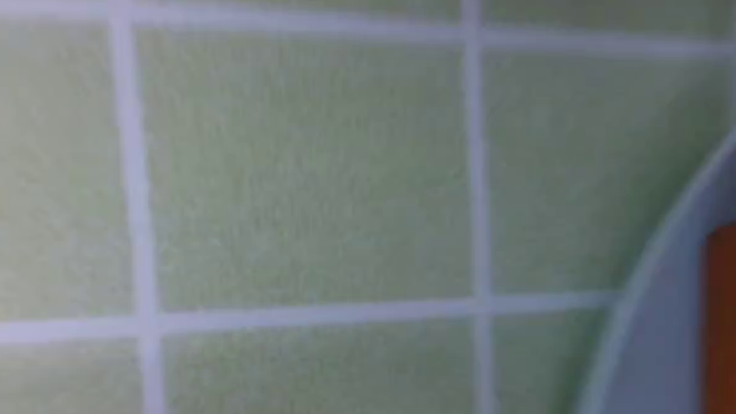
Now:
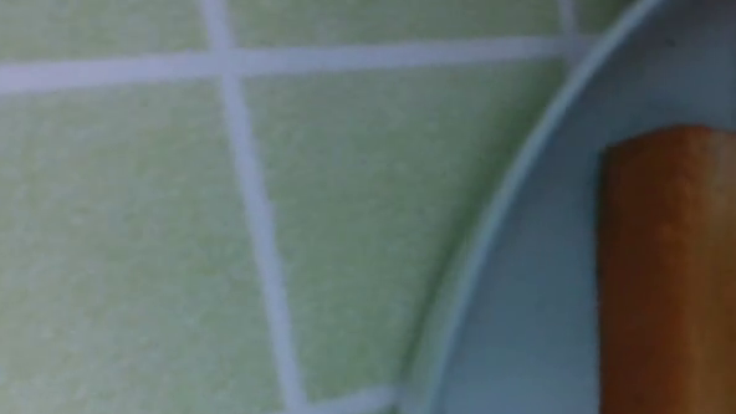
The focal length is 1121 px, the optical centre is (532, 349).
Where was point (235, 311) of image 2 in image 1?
out of view
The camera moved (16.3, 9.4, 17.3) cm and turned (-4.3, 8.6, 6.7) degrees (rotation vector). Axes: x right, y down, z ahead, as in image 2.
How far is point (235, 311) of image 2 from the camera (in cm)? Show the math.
Same point in image 1: out of view, so can't triangulate
Depth by eye: about 12.7 cm
